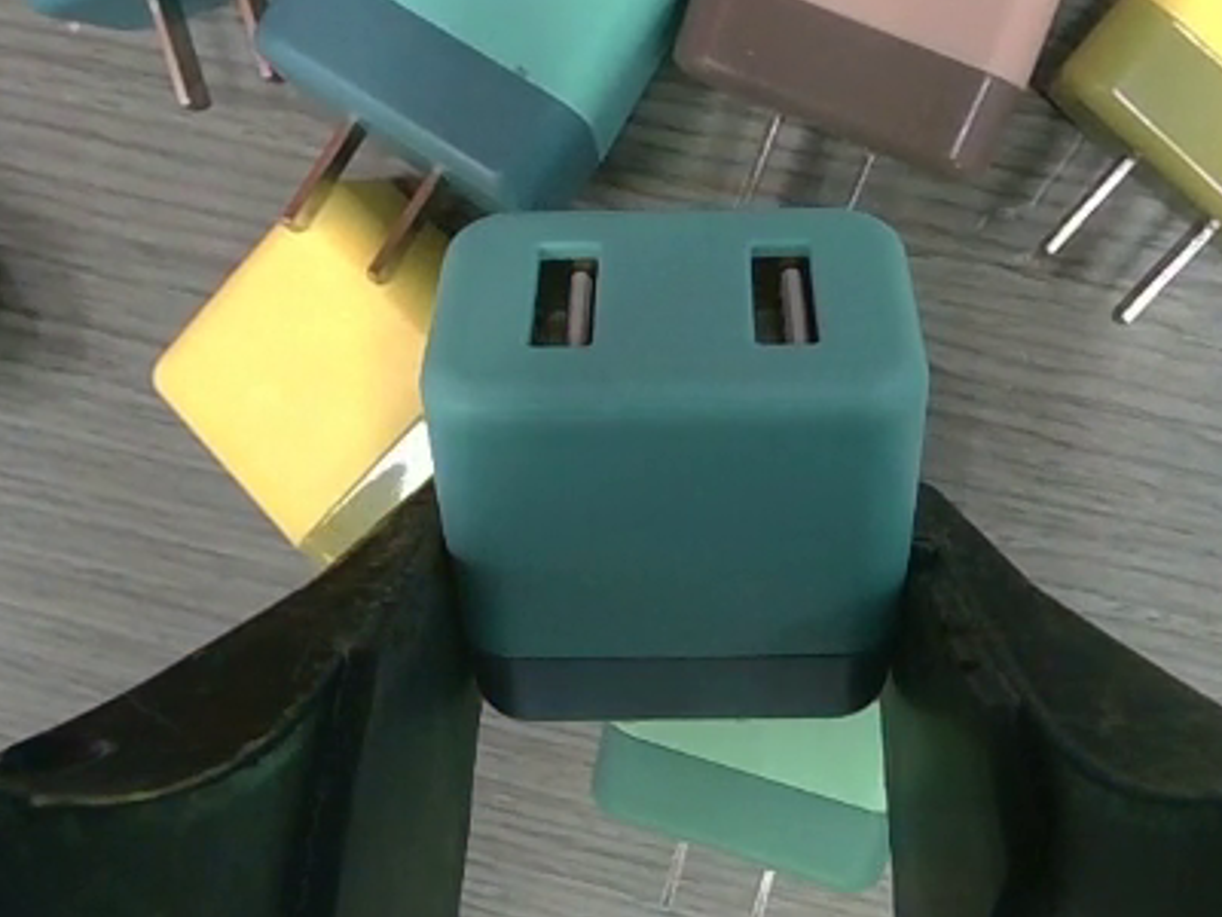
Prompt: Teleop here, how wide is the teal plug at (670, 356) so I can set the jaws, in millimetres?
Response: 41

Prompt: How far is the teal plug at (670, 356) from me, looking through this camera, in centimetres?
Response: 10.9

